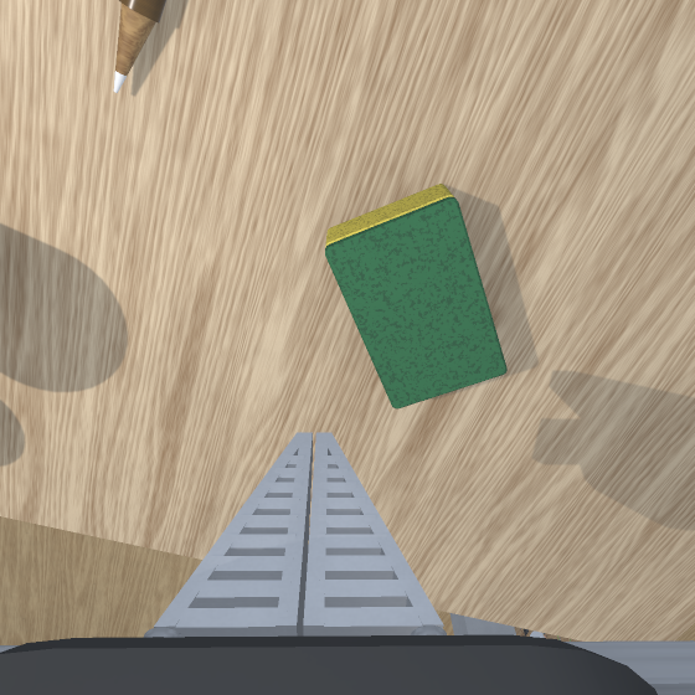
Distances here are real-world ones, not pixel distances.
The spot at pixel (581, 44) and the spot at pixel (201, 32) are 151 millimeters apart.
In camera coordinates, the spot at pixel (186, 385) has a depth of 281 millimeters.
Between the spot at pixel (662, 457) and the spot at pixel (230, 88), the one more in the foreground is the spot at pixel (230, 88).
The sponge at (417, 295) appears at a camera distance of 220 millimeters.
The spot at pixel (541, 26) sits 199 millimeters from the camera.
